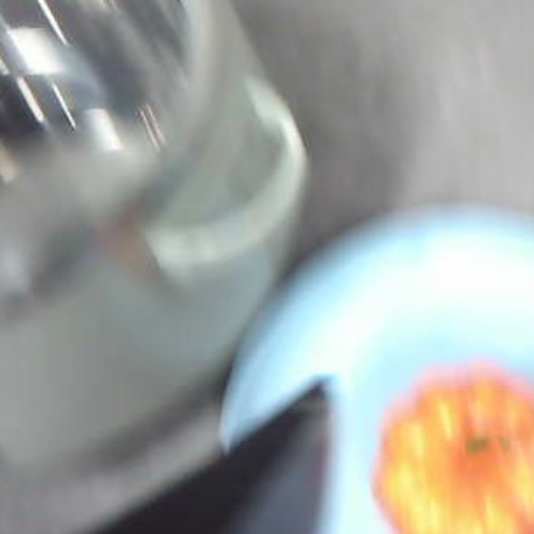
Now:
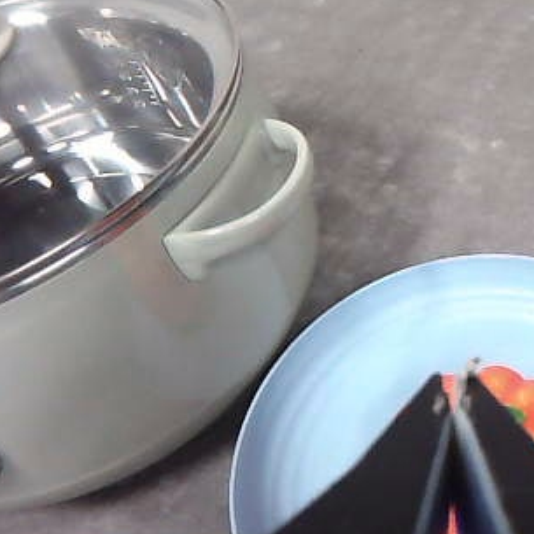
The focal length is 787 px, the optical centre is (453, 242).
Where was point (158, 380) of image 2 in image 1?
[146, 370]
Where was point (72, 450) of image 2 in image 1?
[62, 436]
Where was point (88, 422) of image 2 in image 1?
[78, 415]
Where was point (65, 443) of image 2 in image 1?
[55, 433]
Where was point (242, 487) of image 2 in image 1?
hidden
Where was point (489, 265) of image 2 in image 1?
[478, 233]
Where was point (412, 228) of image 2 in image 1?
[396, 171]
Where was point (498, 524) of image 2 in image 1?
on the gripper
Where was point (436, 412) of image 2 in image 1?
on the gripper
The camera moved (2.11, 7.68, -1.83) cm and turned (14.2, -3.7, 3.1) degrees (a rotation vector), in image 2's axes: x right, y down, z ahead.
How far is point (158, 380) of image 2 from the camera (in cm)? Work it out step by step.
In image 1: (146, 370)
Lens distortion: small
Corrected for the turn = (146, 370) rotated by (-14.2, 3.7, -3.1) degrees = (195, 594)
Parallax in y = 594 - 380 = 214 px
Pixels from centre = 594 - 242 = 352 px
Depth = (focal length · move down - pixels from centre · move ahead) / parallax = (787 · 7.68 - 352 · (-1.83)) / 214 = (6044.16 - (-644.16)) / 214 = 6688.32 / 214 = 31.3 cm
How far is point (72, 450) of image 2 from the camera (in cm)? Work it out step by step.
In image 1: (62, 436)
Lens distortion: small
Corrected for the turn = (62, 436) rotated by (-14.2, 3.7, -3.1) degrees = (105, 673)
Parallax in y = 673 - 450 = 223 px
Pixels from centre = 673 - 242 = 431 px
Depth = (focal length · move down - pixels from centre · move ahead) / parallax = (787 · 7.68 - 431 · (-1.83)) / 223 = (6044.16 - (-788.73)) / 223 = 6832.89 / 223 = 30.6 cm
